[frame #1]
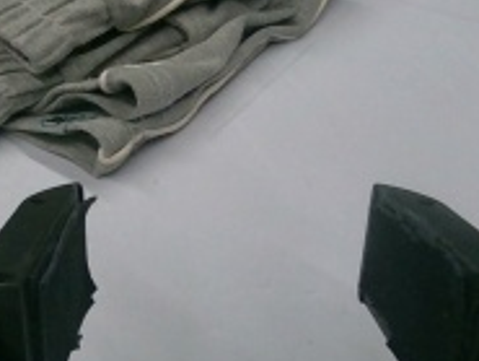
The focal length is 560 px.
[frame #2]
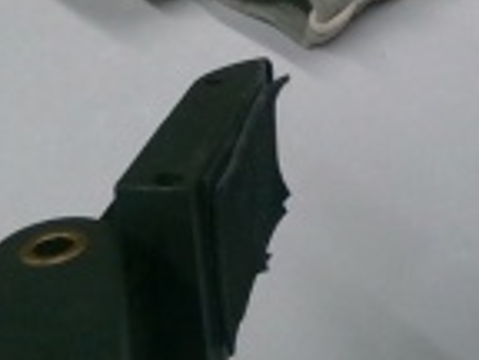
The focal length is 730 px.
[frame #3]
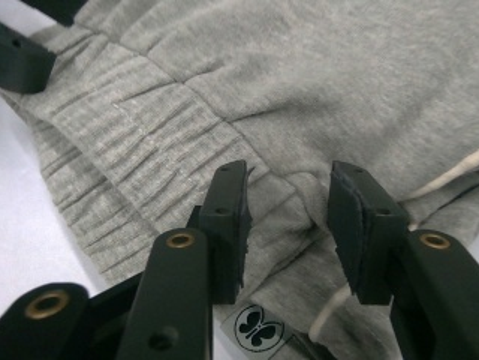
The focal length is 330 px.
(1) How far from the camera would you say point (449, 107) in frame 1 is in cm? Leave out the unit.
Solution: 22.6
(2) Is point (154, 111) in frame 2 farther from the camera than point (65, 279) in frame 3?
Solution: yep
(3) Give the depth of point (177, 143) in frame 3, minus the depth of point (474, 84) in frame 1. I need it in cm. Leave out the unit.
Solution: -13.4
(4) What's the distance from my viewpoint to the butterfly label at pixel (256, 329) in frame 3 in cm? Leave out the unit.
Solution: 10.3
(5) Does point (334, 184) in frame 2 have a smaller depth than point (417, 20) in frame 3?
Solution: nope
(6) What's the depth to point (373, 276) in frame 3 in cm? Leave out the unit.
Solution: 6.6
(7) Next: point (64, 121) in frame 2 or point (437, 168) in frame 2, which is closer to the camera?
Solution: point (437, 168) in frame 2
